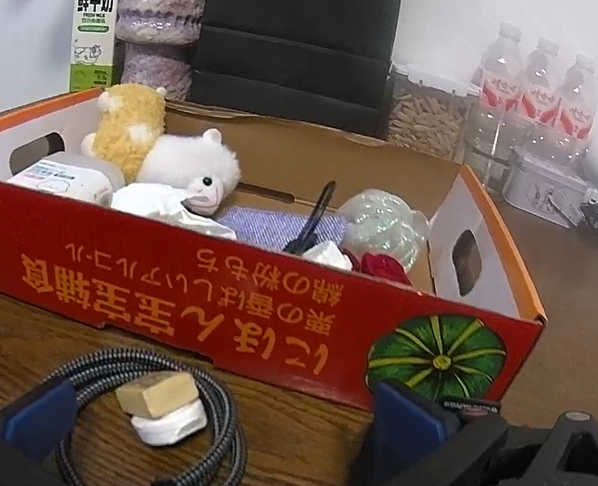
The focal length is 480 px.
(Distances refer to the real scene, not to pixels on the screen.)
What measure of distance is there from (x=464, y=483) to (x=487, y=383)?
135 millimetres

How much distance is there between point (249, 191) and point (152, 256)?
9.01 inches

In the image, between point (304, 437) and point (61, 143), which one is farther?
point (61, 143)

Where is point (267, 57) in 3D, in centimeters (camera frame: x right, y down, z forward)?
(-3.5, -24.1, 58.7)

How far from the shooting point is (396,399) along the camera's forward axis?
0.118 meters

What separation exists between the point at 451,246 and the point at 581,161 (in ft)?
1.397

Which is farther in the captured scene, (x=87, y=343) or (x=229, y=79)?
(x=229, y=79)

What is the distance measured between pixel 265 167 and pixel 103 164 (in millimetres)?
151

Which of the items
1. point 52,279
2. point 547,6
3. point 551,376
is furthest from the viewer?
point 547,6

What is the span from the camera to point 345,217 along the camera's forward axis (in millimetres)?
311

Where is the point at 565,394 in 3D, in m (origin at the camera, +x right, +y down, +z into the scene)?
(0.169, 0.090, 0.253)

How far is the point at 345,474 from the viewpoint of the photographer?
178 millimetres

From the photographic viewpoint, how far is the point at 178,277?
192mm

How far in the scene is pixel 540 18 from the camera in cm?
57.5

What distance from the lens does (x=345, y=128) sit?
0.595 meters

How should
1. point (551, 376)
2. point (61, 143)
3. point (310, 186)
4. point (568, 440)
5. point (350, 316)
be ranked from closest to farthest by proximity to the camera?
point (568, 440)
point (350, 316)
point (551, 376)
point (61, 143)
point (310, 186)

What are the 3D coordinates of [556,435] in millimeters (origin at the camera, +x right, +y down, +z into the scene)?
(51, 35, 77)

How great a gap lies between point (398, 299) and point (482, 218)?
0.151m

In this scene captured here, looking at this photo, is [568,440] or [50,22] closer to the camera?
[568,440]

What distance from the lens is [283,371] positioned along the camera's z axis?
0.677 feet

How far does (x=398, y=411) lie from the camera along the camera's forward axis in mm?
116

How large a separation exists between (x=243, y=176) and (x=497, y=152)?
346 millimetres

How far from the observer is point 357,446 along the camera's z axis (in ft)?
0.632
